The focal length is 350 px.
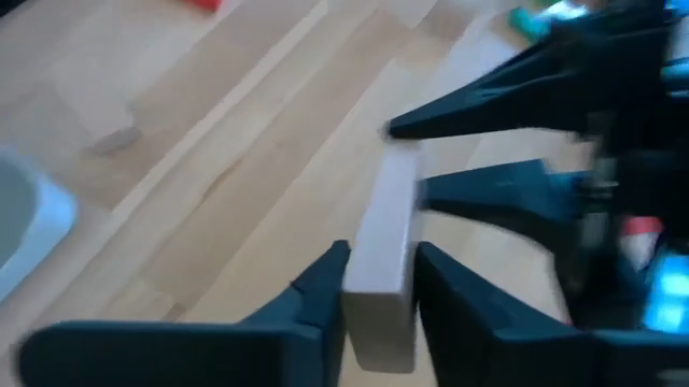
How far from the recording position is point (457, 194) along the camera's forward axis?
0.514ft

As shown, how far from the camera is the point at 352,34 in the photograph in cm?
36.4

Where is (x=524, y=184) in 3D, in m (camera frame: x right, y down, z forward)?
(0.079, -0.006, 0.154)

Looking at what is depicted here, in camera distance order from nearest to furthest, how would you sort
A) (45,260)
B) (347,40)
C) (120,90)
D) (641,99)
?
(641,99) < (45,260) < (120,90) < (347,40)

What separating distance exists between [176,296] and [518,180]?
0.845ft

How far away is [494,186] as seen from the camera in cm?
15.7

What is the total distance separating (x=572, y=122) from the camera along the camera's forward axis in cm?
12.4

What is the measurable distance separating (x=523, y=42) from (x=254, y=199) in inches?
16.02

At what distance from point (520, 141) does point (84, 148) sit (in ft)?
1.476

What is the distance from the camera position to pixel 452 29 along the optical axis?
0.417 metres

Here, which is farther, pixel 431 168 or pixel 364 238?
pixel 431 168

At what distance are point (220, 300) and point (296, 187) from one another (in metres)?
0.116

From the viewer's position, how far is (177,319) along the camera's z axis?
272 millimetres

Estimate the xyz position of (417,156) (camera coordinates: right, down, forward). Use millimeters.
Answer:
(27, -16, 135)

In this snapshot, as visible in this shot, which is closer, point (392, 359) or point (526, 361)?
point (526, 361)

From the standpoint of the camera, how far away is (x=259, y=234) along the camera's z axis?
30.4 centimetres

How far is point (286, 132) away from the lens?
1.065 ft

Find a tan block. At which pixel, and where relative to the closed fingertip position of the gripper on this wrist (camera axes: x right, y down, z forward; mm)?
(383, 261), offset (-1, -4, -25)
